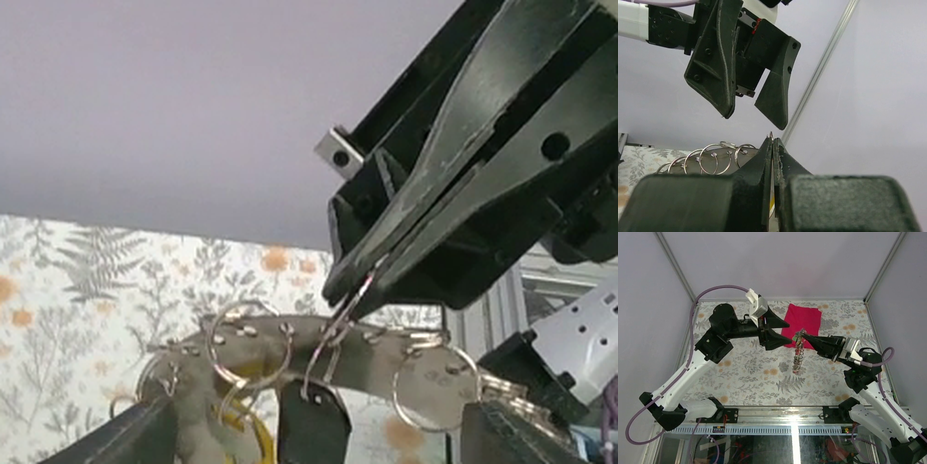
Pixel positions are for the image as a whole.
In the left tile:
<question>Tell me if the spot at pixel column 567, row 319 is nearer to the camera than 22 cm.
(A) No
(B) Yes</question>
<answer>A</answer>
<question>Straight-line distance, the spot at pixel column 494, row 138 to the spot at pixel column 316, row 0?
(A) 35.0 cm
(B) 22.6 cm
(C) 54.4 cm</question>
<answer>C</answer>
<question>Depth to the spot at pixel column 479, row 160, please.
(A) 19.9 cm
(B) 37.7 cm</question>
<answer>A</answer>
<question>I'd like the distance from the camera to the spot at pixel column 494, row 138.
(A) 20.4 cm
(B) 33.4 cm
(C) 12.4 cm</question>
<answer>A</answer>
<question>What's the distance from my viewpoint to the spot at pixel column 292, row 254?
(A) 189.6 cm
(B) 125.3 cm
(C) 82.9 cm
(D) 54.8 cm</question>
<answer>C</answer>
